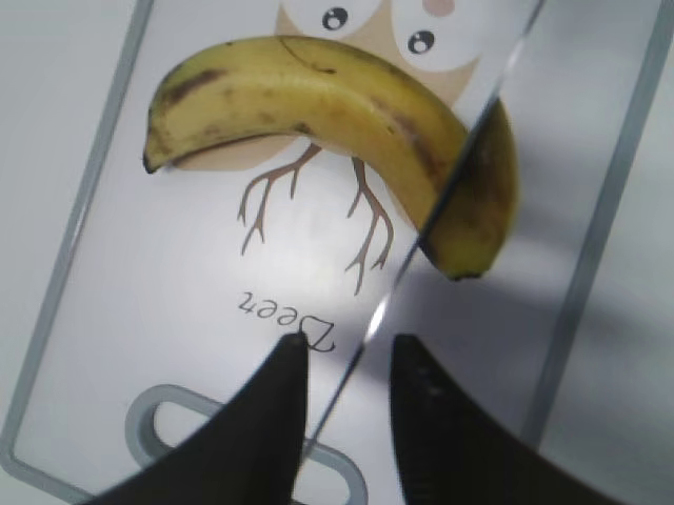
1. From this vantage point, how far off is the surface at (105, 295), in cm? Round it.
23 cm
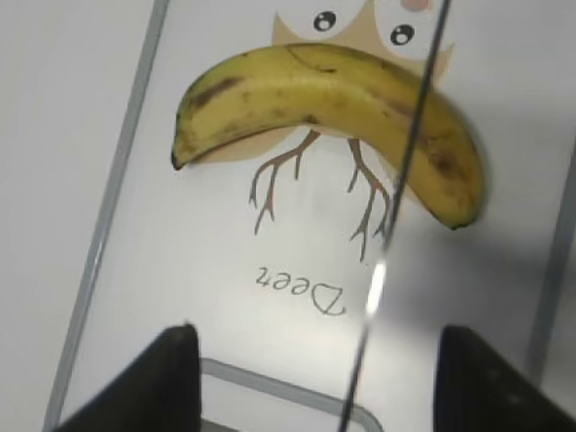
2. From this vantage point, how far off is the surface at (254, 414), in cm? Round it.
31 cm
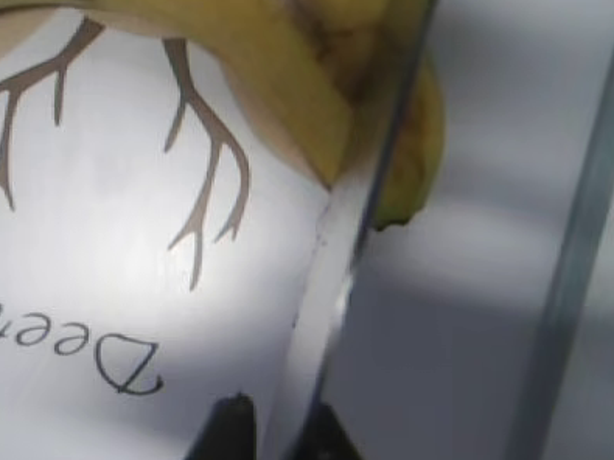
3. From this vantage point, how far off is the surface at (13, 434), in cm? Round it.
18 cm
